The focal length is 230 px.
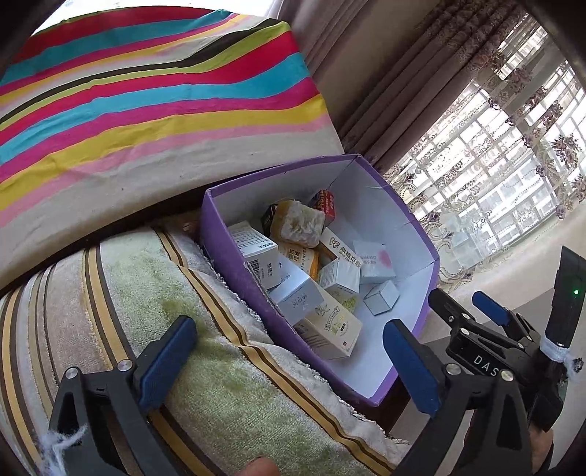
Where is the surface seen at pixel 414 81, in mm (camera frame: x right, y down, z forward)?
(484, -666, 580)

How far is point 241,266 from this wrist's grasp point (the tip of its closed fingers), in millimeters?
54

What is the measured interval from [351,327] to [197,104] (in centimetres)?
35.8

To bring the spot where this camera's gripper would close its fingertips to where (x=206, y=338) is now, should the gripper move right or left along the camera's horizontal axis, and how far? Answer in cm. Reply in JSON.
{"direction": "left", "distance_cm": 4.0}

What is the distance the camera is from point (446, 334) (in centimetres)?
76.8

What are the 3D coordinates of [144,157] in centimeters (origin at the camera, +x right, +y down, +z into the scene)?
(-13.7, -9.0, 16.7)

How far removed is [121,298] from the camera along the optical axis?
0.301ft

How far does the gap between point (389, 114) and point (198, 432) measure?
3.339 ft

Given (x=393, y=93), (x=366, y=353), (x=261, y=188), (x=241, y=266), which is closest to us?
(x=241, y=266)

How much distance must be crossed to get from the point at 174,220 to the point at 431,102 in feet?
3.13

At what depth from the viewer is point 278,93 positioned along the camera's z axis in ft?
1.12

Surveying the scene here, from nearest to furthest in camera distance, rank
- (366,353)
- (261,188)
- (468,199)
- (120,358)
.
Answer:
(120,358)
(261,188)
(366,353)
(468,199)

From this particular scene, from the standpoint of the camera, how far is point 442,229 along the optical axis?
0.89m

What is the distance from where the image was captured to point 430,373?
6.1 cm

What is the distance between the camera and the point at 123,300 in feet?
0.30

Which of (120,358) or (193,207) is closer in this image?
(120,358)

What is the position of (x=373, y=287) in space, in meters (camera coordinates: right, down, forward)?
(0.144, 0.060, 0.363)

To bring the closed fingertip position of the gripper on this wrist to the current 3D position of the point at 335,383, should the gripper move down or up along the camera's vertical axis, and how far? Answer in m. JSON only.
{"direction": "down", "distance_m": 0.065}

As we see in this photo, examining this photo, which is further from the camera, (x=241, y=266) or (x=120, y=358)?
(x=241, y=266)

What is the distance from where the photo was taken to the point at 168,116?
0.679ft

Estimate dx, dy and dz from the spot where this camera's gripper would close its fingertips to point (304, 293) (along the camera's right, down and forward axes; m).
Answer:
(0.014, 0.002, 0.070)

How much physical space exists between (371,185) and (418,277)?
184 mm

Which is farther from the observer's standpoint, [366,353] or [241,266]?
[366,353]

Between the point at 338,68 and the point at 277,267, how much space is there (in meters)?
0.77

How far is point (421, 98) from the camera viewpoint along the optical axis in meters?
0.60

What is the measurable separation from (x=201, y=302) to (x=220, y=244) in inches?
2.73

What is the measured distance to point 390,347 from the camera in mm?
94
